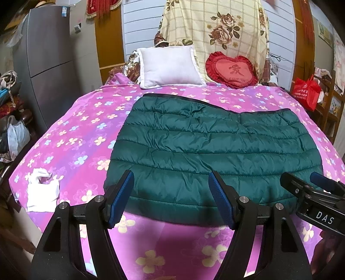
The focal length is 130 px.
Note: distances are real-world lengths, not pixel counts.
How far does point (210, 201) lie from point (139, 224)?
120mm

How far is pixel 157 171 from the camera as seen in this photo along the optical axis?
17.6 cm

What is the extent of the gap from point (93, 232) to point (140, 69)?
3.023ft

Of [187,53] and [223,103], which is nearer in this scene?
[223,103]

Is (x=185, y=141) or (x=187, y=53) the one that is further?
(x=187, y=53)

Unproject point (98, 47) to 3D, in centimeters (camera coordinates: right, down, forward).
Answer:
(-78.4, -100.1, 101.1)

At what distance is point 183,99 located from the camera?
0.28 meters

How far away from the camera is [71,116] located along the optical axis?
52.2cm

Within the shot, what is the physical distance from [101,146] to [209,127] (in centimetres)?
29.0

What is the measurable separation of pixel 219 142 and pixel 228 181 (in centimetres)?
6.8

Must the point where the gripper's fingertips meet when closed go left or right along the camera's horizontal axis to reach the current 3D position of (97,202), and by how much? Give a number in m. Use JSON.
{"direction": "left", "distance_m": 0.045}

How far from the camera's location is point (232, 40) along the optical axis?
775 millimetres

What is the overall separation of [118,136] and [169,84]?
0.65 metres

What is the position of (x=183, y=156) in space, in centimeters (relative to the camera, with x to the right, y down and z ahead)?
(1.9, 2.3, 19.5)

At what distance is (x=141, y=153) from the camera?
0.20 metres

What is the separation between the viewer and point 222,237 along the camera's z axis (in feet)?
0.52

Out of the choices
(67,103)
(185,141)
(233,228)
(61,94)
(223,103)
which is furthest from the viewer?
(67,103)

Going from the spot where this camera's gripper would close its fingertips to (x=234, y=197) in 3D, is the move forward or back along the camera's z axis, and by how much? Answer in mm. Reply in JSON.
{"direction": "back", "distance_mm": 57}

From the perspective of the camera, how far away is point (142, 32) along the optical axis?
36.55 inches

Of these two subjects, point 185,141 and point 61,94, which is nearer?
point 185,141

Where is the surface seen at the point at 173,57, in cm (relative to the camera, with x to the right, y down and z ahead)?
(1.7, -55.6, 76.7)

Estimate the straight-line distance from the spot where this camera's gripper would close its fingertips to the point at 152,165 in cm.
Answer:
5.9

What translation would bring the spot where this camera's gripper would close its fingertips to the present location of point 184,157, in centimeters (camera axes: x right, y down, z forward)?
(2.0, -1.0, 6.3)

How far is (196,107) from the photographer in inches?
10.48

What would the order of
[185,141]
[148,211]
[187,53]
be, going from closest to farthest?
[148,211]
[185,141]
[187,53]

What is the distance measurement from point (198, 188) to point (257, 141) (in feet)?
0.43

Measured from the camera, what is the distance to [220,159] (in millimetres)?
182
